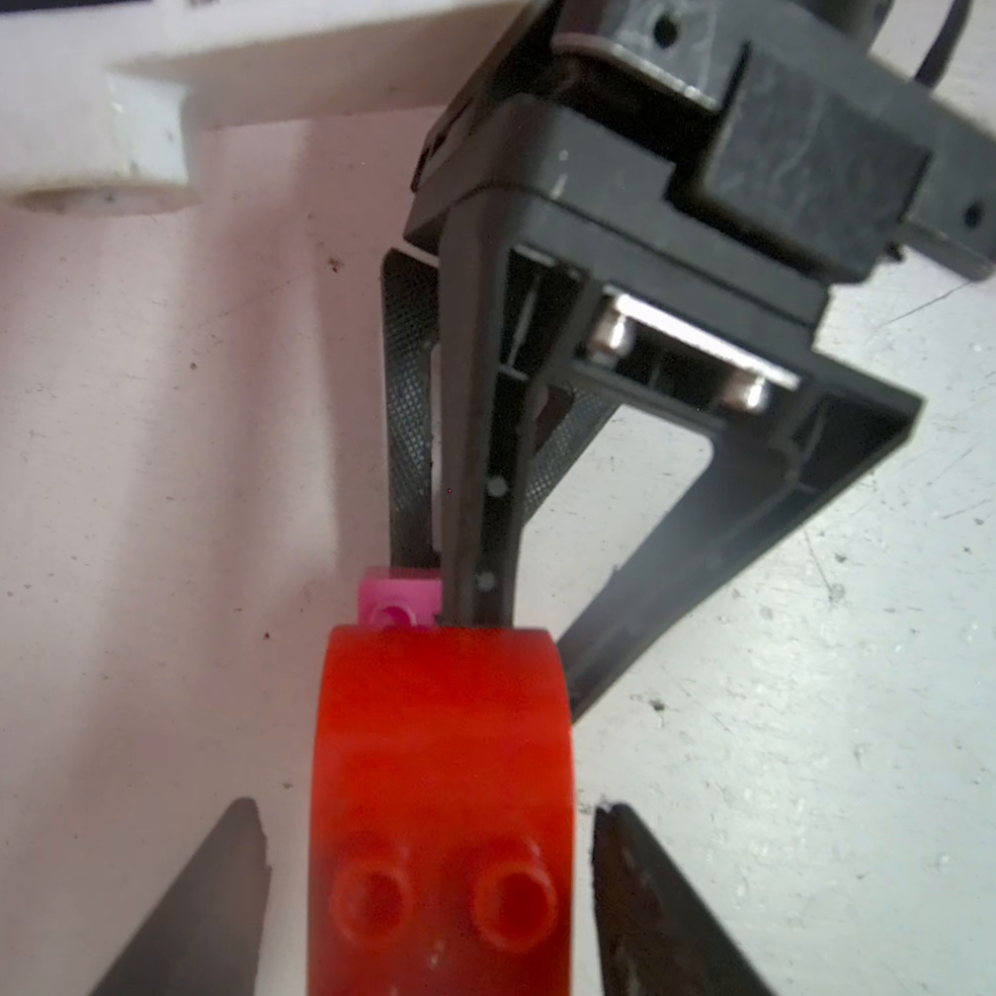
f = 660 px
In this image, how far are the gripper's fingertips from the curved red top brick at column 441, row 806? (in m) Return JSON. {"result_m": 0.027}
